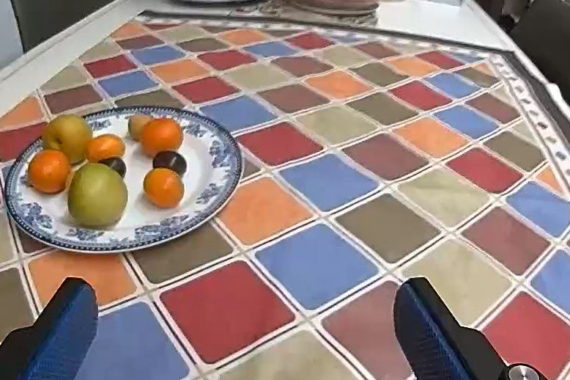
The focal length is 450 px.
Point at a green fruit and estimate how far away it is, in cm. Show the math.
Pixel: (98, 194)
Endpoints: (97, 163), (97, 227)
Span in the image = 227 - 163 = 64 px
Physical span: about 4.8 cm
Depth = focal length * physical span / span in the image = 450 * 4.8 / 64 = 33.8 cm
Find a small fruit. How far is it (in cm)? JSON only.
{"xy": [163, 183], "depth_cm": 35.6}
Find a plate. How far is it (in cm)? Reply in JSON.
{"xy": [212, 153], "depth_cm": 42.2}
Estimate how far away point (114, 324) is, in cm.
27.2
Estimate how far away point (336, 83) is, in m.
0.582
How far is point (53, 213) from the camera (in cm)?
35.0
